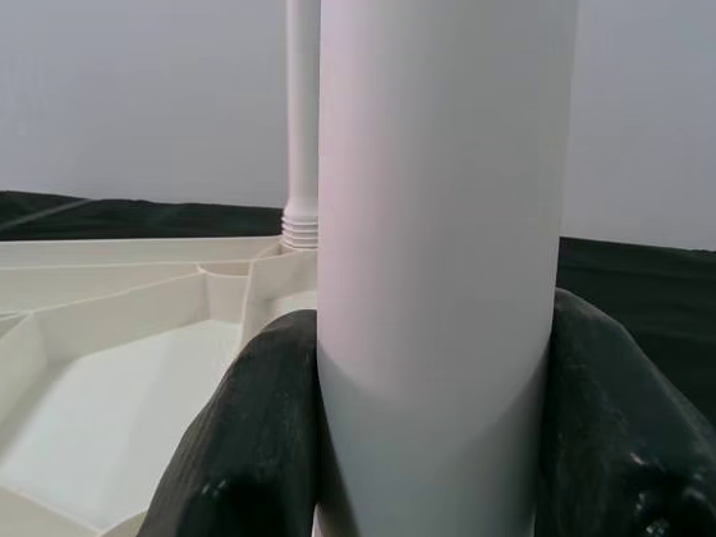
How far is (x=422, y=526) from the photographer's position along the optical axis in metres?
0.070

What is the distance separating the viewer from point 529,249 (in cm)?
6.6

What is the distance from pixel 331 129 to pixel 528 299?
0.114ft

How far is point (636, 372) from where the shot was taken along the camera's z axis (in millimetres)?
63

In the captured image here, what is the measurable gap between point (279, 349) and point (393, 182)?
0.095ft

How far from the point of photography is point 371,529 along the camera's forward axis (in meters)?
0.072

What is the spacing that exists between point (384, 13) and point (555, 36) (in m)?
0.021

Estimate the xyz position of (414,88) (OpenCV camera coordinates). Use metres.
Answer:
(0.007, -0.022, 0.063)

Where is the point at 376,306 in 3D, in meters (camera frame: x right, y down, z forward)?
(0.003, 0.005, 0.068)

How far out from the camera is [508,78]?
0.062m

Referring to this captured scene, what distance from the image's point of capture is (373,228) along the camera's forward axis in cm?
6.7

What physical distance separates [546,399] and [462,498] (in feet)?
0.059

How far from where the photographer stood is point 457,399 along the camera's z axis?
0.222 feet

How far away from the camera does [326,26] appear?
7.0 cm

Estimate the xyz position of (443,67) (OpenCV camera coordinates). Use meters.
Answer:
(0.010, -0.024, 0.062)

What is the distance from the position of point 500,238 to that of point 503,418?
2.5 centimetres

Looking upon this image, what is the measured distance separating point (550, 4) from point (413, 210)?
0.029m

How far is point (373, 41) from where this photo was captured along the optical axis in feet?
0.210
